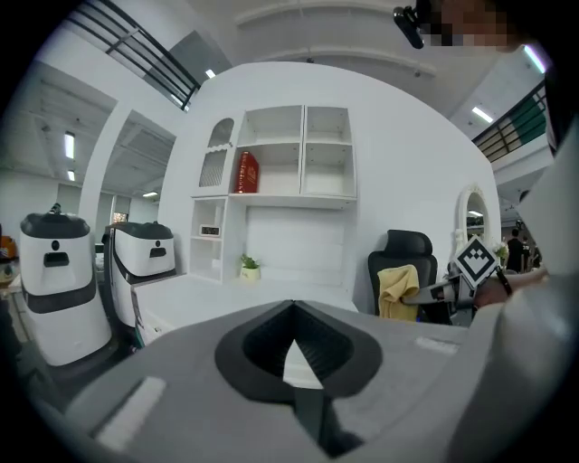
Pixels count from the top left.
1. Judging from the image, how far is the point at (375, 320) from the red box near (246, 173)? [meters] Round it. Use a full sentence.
The red box near (246, 173) lies at a distance from the point at (375, 320) of about 0.86 m.
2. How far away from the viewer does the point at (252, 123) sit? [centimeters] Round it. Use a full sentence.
Relative to the camera, the point at (252, 123) sits at a depth of 83 cm.
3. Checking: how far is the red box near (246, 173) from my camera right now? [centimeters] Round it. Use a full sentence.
In this image, the depth of the red box near (246, 173) is roughly 75 cm.
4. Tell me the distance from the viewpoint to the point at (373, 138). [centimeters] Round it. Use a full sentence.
The depth of the point at (373, 138) is 81 cm.
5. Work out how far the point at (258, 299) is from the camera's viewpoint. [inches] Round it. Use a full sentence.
The depth of the point at (258, 299) is 23 in.
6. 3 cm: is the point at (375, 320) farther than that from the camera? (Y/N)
Y
